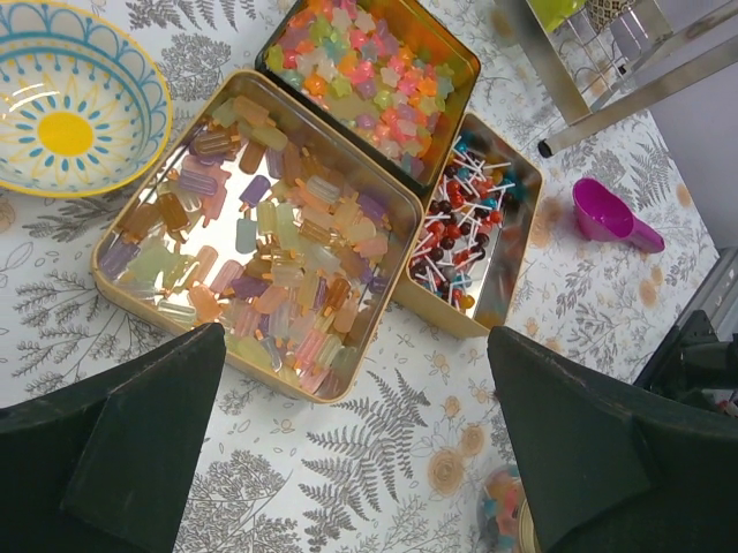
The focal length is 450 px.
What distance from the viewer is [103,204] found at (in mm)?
308

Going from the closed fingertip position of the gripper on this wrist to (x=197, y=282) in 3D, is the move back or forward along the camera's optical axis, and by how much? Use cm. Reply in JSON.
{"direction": "forward", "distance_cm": 17.1}

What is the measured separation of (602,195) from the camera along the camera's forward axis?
1.755ft

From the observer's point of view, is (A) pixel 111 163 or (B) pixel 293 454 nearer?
(A) pixel 111 163

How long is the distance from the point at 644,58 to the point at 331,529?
2.433ft

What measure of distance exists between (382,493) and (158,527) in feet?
0.98

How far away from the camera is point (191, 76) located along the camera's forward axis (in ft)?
1.17

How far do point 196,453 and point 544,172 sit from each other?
0.54 m

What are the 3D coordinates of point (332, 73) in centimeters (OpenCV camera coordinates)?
(-2.4, -18.6, 40.4)

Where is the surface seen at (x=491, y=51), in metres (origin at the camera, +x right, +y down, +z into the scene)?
(0.159, -0.277, 0.541)

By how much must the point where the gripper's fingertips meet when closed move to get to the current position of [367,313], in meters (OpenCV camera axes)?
(0.007, 0.009, 0.215)

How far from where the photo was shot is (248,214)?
34.9 cm

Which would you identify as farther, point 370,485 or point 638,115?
point 638,115

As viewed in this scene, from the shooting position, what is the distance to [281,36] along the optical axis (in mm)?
386

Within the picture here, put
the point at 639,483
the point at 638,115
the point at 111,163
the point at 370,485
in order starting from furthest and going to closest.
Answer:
the point at 638,115, the point at 370,485, the point at 111,163, the point at 639,483

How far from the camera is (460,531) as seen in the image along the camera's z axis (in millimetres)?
401

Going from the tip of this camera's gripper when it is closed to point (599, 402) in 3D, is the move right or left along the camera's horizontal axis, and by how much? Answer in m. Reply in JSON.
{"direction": "right", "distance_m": 0.046}

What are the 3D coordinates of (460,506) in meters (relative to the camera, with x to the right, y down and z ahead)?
(0.091, 0.204, 0.406)

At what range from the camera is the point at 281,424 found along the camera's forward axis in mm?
341

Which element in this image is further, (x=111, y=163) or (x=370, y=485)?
(x=370, y=485)

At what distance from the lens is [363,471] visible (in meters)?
0.37

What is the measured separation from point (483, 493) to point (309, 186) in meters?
0.32

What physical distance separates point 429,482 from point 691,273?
560 millimetres

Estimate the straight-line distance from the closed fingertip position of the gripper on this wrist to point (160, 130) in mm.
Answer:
216

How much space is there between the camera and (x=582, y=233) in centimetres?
55.1

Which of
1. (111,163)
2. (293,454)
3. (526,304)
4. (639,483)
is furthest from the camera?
(526,304)

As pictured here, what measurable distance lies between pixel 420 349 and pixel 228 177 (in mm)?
221
